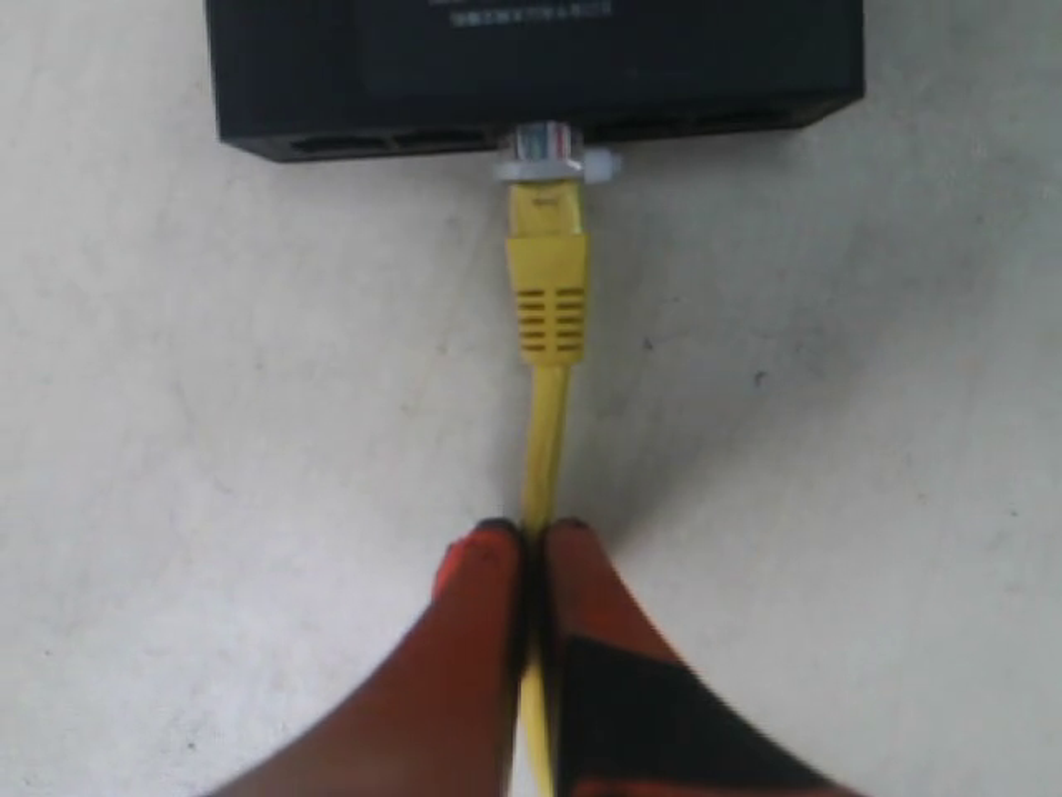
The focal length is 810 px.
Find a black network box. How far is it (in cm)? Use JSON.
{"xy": [319, 78], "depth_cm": 9.7}
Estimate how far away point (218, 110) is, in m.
0.098
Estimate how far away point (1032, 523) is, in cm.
13.2
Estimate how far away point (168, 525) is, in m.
0.133
